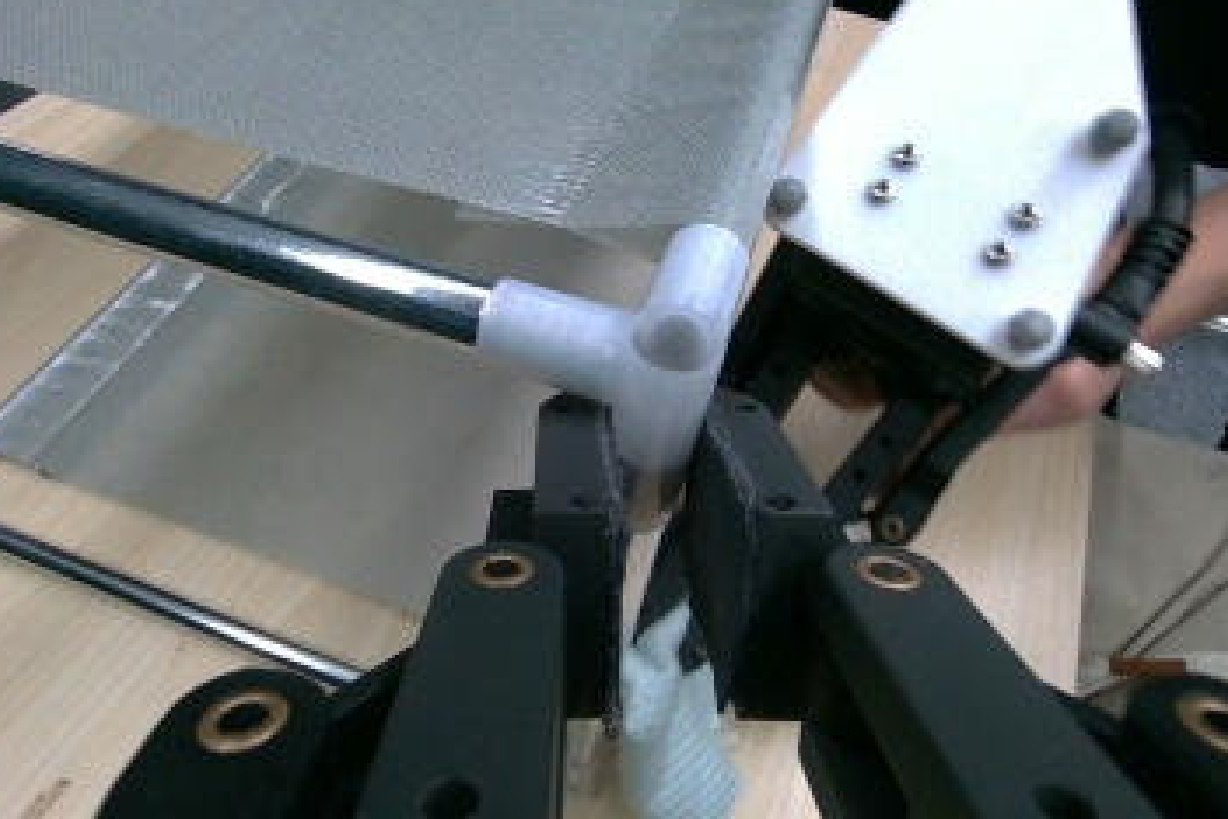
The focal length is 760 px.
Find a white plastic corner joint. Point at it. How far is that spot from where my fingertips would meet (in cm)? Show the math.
Where the fingertips would meet: at (645, 449), depth ≈ 11.4 cm
White plastic corner joint: at (627, 358), depth ≈ 9.3 cm
Forward = object depth − fingertip depth = 9.3 − 11.4 = -2.1 cm
Right of the fingertips ≈ -0.4 cm
Down from the fingertips ≈ -1.2 cm
Total distance = √(forward² + right² + down²) = √((-2.1)² + (-0.4)² + (-1.2)²) = 2.5 cm
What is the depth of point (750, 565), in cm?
7.6
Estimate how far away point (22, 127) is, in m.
0.436
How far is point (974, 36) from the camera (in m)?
0.125
